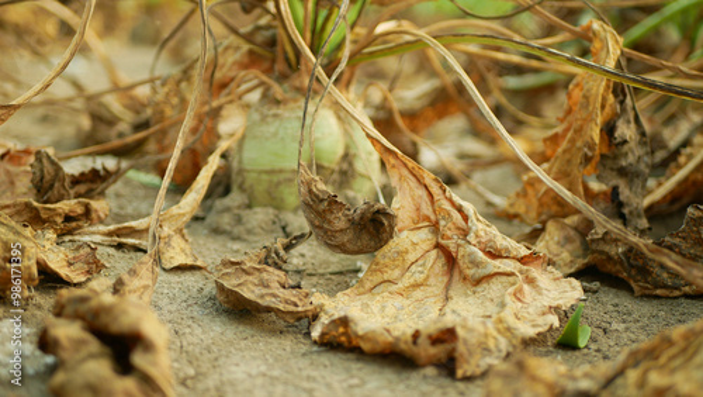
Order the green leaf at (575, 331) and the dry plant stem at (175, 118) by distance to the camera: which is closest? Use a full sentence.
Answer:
Of the green leaf at (575, 331) and the dry plant stem at (175, 118), nearest the camera position is the green leaf.
